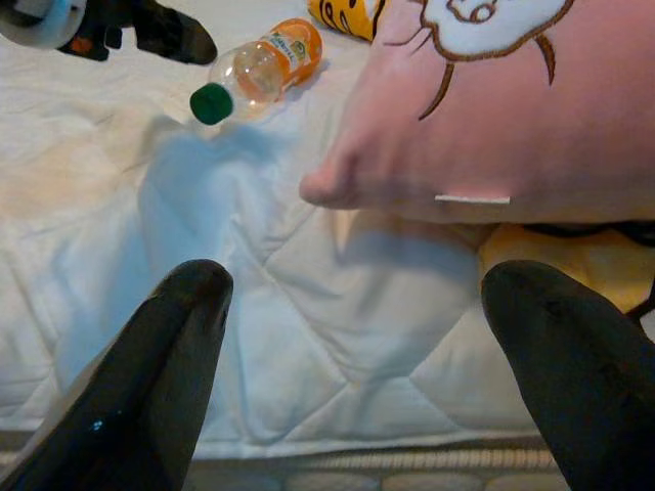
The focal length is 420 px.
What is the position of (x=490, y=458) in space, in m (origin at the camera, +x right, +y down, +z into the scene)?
(0.102, 0.135, 0.255)

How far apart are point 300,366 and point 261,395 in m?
0.029

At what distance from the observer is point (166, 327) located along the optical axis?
68 millimetres

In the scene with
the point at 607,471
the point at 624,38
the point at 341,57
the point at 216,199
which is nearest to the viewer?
the point at 607,471

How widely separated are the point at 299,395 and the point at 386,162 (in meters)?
0.145

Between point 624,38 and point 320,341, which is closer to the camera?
point 624,38

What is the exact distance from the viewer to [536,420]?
0.270 ft

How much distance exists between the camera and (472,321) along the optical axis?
0.234m

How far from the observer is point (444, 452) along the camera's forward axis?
10.23 inches

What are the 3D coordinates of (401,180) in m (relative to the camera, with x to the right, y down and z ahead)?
(0.036, -0.030, 0.201)

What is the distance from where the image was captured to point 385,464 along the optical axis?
26.7cm

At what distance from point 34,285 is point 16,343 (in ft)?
0.129

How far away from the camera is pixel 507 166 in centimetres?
17.3

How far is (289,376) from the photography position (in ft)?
0.806

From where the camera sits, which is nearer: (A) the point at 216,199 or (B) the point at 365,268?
(B) the point at 365,268

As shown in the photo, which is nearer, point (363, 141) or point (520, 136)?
point (520, 136)

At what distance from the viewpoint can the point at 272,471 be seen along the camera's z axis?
0.280m

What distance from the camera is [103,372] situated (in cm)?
6.0

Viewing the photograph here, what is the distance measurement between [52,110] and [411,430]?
47.9 centimetres

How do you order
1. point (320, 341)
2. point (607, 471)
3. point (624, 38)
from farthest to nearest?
point (320, 341)
point (624, 38)
point (607, 471)

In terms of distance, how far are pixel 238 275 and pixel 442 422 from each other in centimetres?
15.3

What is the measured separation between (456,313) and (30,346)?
0.271 meters

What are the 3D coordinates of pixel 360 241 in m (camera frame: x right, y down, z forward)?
(0.021, 0.000, 0.262)
